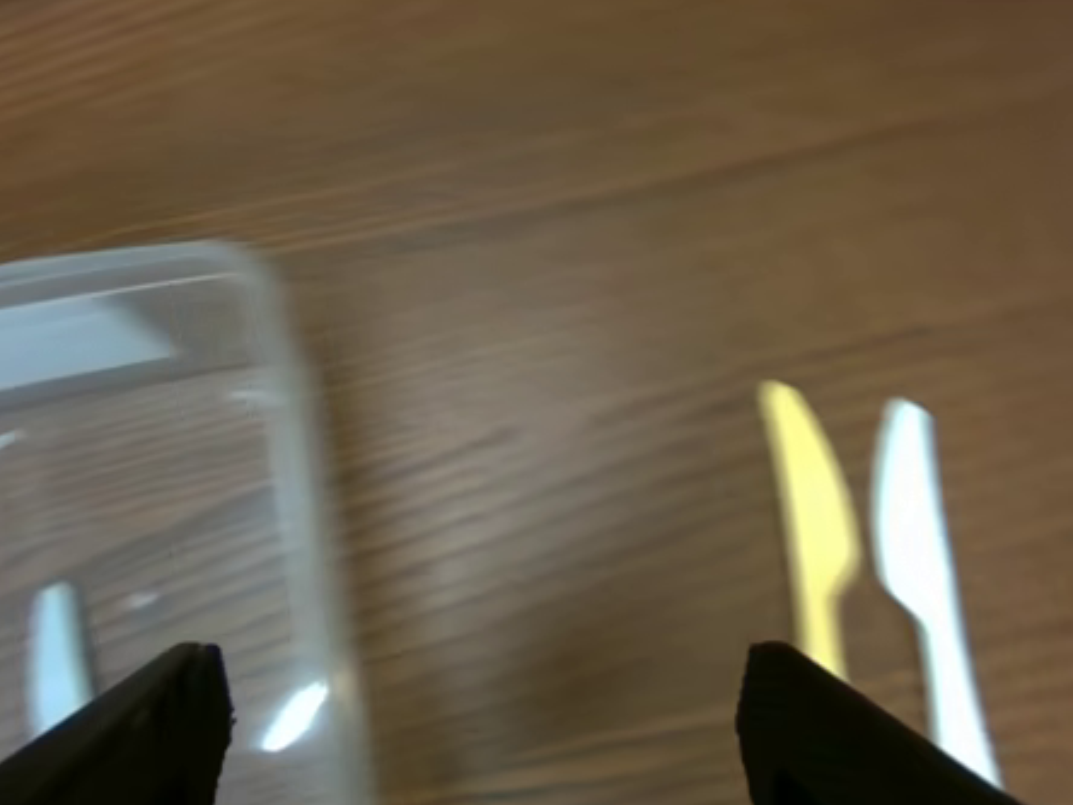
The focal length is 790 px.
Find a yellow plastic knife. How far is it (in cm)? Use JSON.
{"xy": [813, 491], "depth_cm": 29.9}
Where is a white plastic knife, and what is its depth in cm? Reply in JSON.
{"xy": [917, 569], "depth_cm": 29.1}
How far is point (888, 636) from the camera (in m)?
0.287
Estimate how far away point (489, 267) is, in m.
0.325
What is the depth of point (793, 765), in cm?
7.8
